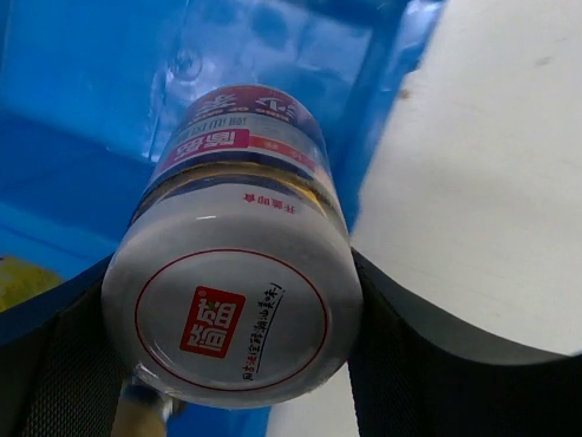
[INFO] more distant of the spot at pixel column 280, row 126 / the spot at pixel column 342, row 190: spot at pixel column 342, row 190
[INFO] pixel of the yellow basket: No yellow basket in view
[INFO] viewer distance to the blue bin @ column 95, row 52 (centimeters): 26
